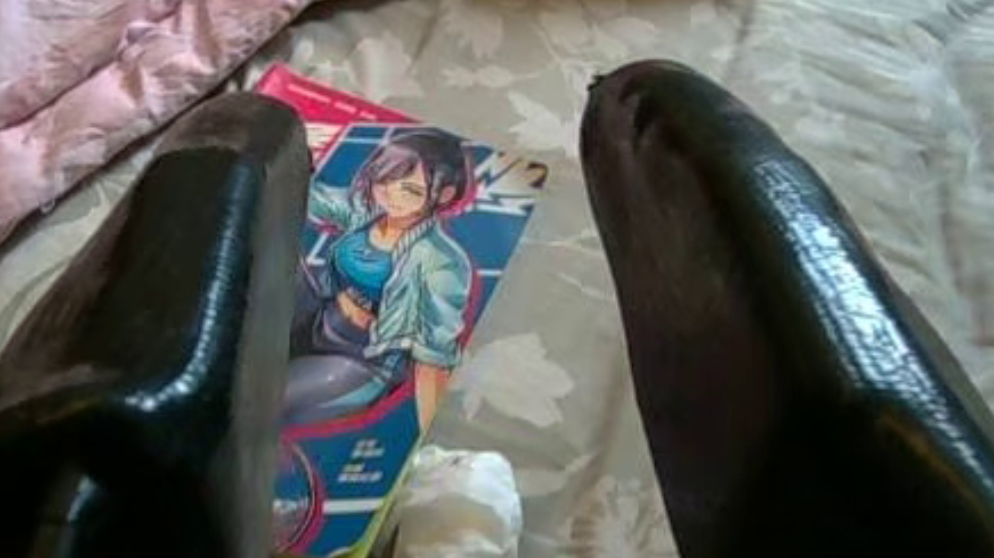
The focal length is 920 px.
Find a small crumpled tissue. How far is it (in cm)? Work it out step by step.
Location: (459, 534)
Edges: (394, 536), (519, 549)
Size in the image = sqrt((519 - 394)^2 + (549 - 536)^2) = 126 px
Actual size: about 4.4 cm
Distance from the camera = focal length * actual size / size in the image = 920 * 4.4 / 126 = 32.1 cm
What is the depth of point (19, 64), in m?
0.413
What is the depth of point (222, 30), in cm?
44.8
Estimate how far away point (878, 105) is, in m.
0.523
